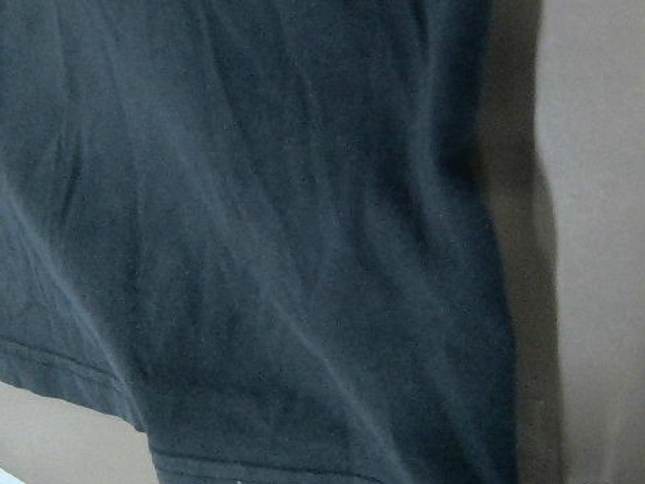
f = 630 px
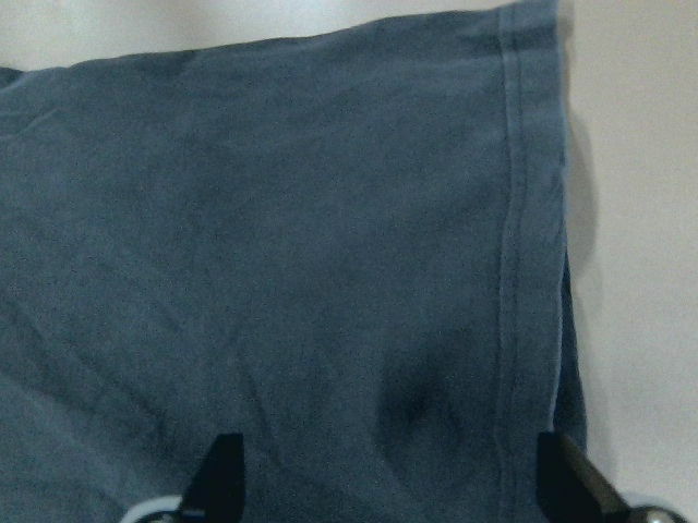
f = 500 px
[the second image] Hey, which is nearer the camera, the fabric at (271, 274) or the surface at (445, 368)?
The surface at (445, 368)

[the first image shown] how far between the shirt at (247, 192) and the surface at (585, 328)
97 millimetres

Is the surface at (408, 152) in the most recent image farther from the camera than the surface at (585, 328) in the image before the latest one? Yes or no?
Yes

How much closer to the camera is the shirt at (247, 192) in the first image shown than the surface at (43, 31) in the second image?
141 millimetres

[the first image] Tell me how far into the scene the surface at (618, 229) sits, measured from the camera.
128 millimetres

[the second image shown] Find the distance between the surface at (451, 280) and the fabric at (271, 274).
82 millimetres

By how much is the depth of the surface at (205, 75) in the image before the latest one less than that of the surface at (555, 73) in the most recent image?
43 millimetres

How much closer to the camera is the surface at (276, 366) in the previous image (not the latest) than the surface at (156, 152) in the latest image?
67 millimetres

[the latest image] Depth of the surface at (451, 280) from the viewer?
209 millimetres

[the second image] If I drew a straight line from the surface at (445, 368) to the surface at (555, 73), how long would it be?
138 millimetres

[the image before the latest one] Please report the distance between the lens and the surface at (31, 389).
307 millimetres

